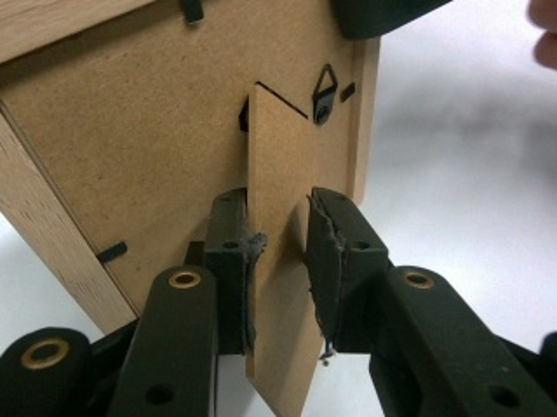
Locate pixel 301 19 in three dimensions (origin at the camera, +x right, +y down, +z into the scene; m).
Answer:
(0.006, -0.053, 0.107)

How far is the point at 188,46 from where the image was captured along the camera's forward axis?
82mm

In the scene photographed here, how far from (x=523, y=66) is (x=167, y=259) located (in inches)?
11.27

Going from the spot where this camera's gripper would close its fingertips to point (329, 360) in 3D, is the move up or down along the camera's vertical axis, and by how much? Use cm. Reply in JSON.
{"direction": "down", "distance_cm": 5.0}

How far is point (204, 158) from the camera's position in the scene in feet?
0.320

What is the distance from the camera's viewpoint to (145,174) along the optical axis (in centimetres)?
8.7

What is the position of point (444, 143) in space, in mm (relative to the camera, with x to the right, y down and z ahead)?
(93, -37, 221)

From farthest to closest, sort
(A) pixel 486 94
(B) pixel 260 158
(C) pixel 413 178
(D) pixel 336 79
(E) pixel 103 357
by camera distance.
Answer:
(A) pixel 486 94 > (C) pixel 413 178 > (D) pixel 336 79 > (B) pixel 260 158 > (E) pixel 103 357

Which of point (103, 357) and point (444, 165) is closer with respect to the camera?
point (103, 357)

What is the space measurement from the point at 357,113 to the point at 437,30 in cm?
19.4

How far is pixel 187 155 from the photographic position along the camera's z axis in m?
0.094

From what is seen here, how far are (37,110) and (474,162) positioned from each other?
0.698 feet

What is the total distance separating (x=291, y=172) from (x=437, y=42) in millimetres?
238

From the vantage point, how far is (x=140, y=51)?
75 mm

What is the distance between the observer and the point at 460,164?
21.4cm

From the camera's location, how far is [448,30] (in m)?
0.293

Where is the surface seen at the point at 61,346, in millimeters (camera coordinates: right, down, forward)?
(-33, 21, 54)

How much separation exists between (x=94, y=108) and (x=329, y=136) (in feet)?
0.290

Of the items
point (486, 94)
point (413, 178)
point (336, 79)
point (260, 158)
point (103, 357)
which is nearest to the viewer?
point (103, 357)

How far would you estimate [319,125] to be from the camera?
0.131 metres

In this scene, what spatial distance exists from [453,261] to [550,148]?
10.8 cm

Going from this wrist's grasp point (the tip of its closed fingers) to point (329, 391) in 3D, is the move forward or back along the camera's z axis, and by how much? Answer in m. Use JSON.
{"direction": "forward", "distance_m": 0.025}

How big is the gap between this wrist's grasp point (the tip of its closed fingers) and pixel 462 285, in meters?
0.102

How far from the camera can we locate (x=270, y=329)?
0.302 ft

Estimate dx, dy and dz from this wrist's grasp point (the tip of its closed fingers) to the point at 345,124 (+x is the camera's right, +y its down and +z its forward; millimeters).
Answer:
(26, -40, 33)

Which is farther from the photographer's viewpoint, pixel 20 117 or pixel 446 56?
pixel 446 56

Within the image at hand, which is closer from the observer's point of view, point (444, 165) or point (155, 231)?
point (155, 231)
